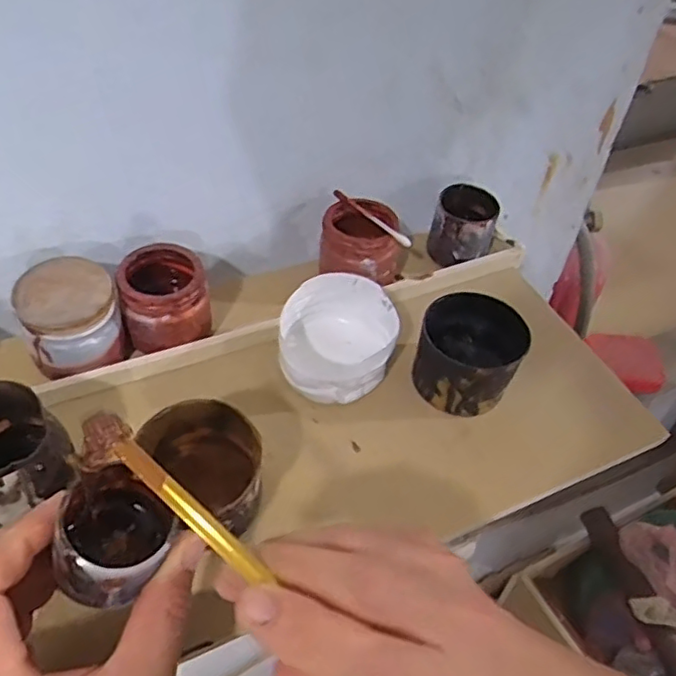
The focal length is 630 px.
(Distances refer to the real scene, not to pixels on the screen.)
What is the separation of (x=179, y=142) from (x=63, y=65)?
0.077 m

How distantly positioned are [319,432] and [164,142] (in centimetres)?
20.4

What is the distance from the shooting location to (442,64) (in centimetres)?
44.2

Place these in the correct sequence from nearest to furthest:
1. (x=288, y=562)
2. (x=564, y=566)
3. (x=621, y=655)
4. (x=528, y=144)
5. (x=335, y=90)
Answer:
(x=288, y=562) → (x=335, y=90) → (x=528, y=144) → (x=621, y=655) → (x=564, y=566)

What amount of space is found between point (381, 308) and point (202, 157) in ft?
0.499

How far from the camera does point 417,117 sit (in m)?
0.465

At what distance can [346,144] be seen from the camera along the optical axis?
45.0 cm

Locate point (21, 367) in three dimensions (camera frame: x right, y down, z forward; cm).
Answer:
(-20.5, 1.9, 40.5)

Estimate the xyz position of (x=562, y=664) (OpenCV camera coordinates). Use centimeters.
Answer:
(11.6, 16.9, 32.3)

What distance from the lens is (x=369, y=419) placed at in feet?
1.316

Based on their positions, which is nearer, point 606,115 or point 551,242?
point 606,115

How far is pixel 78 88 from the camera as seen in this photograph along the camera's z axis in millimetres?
348

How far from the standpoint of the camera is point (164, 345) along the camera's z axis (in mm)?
402

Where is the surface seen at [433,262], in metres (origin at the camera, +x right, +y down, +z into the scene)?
(0.076, -0.060, 0.495)

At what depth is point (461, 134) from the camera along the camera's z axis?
1.629 feet

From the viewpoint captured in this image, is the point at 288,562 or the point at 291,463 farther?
the point at 291,463

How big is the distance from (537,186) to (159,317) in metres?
0.374

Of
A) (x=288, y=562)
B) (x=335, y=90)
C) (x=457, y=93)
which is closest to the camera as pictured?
(x=288, y=562)

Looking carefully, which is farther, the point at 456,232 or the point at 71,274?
the point at 456,232

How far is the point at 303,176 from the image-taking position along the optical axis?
0.453 meters

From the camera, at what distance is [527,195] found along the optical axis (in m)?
0.589

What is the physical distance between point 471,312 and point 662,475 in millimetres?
1133

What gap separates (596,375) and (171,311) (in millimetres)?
290
